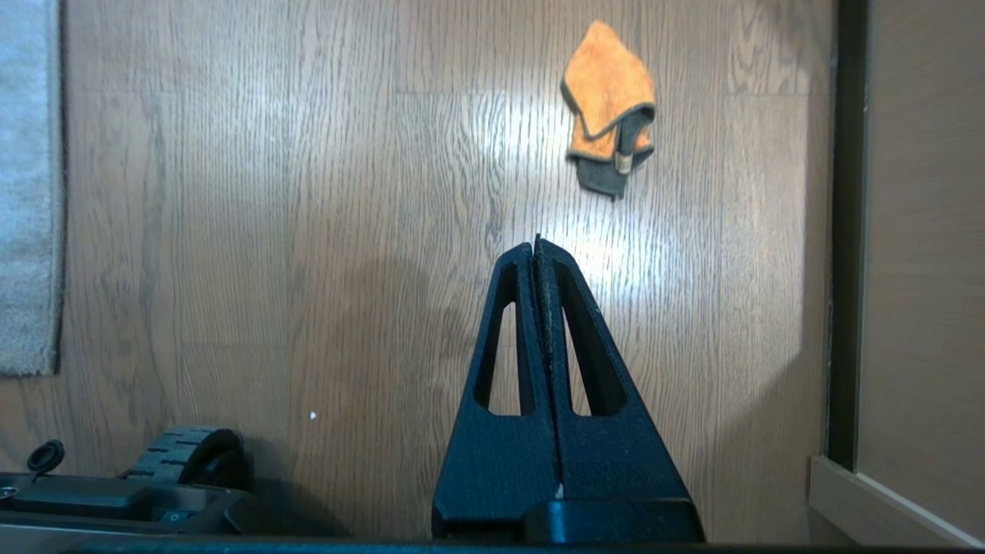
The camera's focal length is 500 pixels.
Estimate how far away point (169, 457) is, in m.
0.48
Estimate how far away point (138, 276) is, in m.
0.59
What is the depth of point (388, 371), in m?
0.58
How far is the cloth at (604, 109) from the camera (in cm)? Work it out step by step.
Real size ≈ 8.9 cm
Opposite edges: (575, 112), (655, 105)
Size in pixels = √((655 − 575)² + (112 − 105)²) = 80 px
Depth = focal length × real size / size in pixels = 500 × 8.9 / 80 = 55.6 cm
